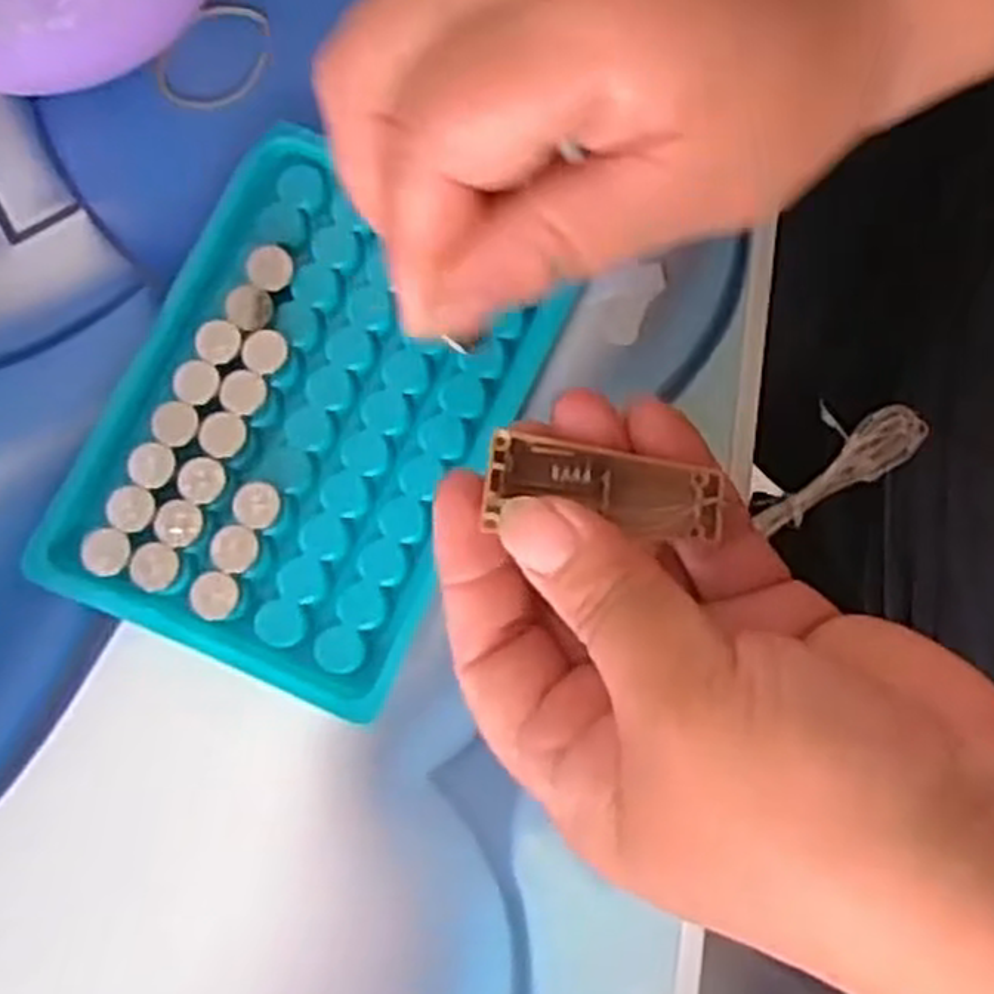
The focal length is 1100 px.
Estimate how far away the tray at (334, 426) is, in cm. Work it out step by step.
Edges: (320, 138), (88, 607)
Physical size ≈ 13.0 cm
Size in pixels = sqrt((320 - 88)^2 + (607 - 138)^2) = 523 px
Distance = focal length * physical size / size in pixels = 1100 * 13.0 / 523 = 27.3 cm
